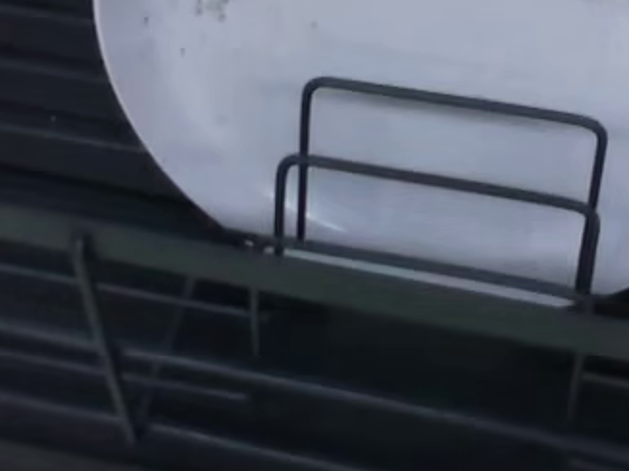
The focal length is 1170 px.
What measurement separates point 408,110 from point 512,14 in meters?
0.046

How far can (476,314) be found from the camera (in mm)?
253

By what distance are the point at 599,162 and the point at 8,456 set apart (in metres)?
0.192

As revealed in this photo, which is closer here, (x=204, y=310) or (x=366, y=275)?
(x=366, y=275)

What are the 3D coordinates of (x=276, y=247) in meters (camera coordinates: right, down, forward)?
(-0.012, 0.004, 0.374)

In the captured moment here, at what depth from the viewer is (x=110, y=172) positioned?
421 mm

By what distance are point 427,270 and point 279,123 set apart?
0.066 metres

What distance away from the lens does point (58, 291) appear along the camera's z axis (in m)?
0.389

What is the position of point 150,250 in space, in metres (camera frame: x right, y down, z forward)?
(-0.036, 0.003, 0.261)

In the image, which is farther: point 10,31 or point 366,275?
point 10,31

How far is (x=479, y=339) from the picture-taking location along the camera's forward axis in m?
0.379

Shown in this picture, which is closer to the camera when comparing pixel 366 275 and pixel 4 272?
pixel 366 275

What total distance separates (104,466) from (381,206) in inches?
4.61

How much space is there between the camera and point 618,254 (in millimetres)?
356

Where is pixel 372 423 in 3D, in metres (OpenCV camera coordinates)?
(0.018, 0.058, 0.357)

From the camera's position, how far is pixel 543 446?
35.4 cm

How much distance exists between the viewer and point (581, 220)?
0.360 metres

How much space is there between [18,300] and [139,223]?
1.92 inches

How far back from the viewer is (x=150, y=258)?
10.29 inches

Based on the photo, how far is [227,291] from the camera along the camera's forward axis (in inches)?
15.35
